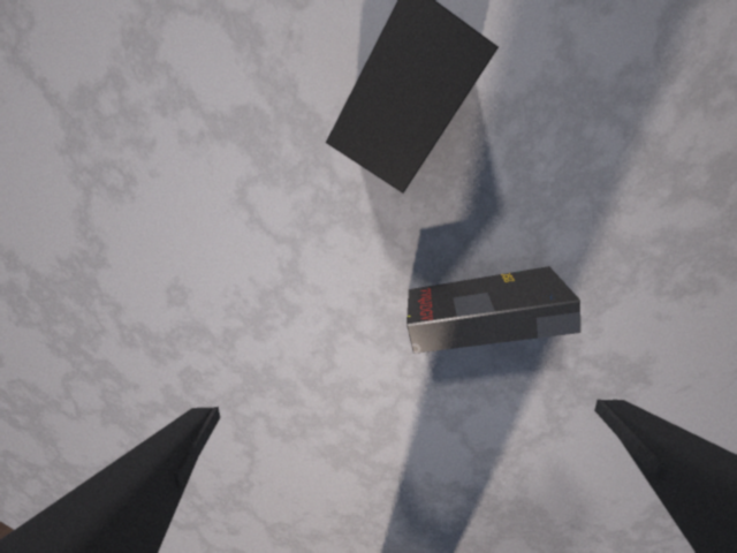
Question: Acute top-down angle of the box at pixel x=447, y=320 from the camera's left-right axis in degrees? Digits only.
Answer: 14

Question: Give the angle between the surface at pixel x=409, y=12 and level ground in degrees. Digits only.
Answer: 0

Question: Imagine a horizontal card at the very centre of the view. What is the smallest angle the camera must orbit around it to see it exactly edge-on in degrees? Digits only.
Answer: 65

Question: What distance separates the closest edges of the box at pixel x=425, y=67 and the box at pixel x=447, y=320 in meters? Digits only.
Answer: 0.075

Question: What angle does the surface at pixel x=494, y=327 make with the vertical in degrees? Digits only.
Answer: 90

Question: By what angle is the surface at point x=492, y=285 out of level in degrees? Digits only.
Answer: 90

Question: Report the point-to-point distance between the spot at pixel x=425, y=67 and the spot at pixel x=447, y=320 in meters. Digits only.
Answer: 0.121

